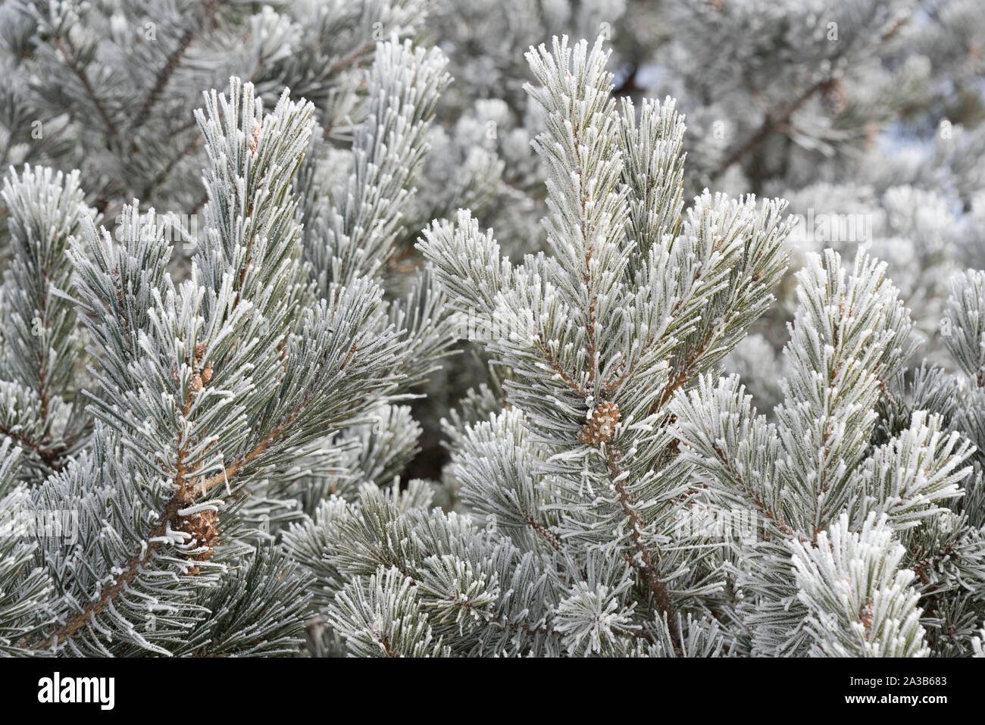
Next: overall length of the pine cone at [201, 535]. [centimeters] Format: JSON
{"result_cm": 4.2}

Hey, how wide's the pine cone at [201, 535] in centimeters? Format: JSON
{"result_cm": 2.7}

